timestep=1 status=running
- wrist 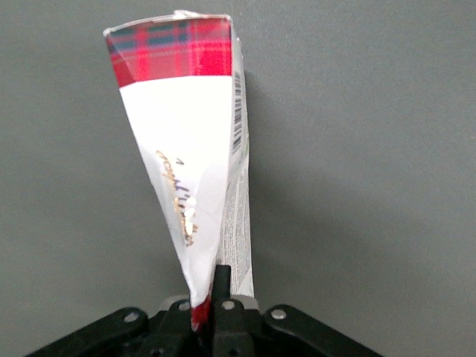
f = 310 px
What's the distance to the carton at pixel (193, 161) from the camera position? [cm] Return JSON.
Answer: {"value_cm": 10.9}
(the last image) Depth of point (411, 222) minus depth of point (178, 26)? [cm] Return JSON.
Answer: {"value_cm": 12.4}
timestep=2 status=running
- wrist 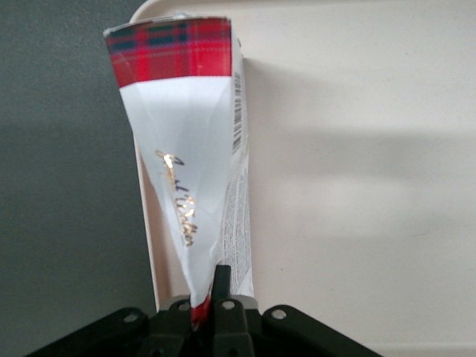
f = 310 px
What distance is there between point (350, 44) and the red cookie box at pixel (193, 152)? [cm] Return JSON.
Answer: {"value_cm": 14.1}
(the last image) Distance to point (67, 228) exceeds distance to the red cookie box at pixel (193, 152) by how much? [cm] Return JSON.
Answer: {"value_cm": 12.4}
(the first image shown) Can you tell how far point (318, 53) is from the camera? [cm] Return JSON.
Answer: {"value_cm": 20.5}
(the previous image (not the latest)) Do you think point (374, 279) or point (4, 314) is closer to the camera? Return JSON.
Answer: {"value": "point (374, 279)"}
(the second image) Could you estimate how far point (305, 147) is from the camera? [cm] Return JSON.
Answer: {"value_cm": 20.7}
